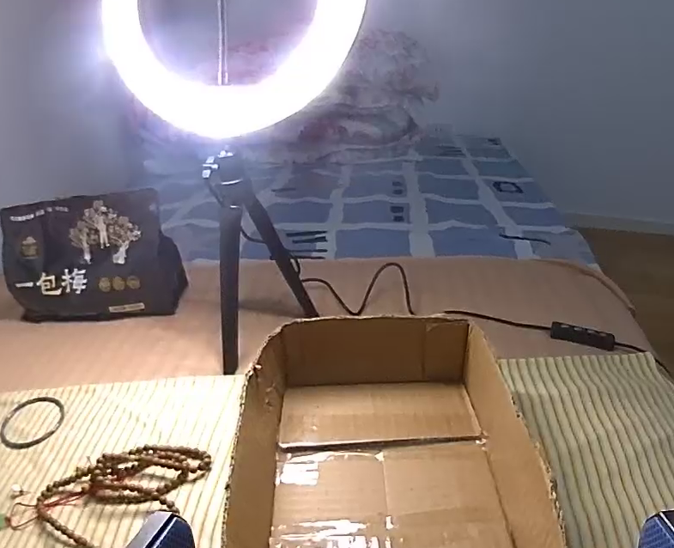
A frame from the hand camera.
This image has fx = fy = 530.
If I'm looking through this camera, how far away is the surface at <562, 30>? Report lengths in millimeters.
around 1466 mm

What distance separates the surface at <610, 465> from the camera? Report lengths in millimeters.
around 334 mm

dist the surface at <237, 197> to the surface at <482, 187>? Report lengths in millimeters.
around 705 mm

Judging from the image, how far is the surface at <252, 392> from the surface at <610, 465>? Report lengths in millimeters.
around 268 mm

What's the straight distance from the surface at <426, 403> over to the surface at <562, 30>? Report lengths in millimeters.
around 1524 mm

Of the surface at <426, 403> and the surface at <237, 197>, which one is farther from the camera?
the surface at <237, 197>

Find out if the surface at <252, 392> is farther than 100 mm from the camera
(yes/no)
yes

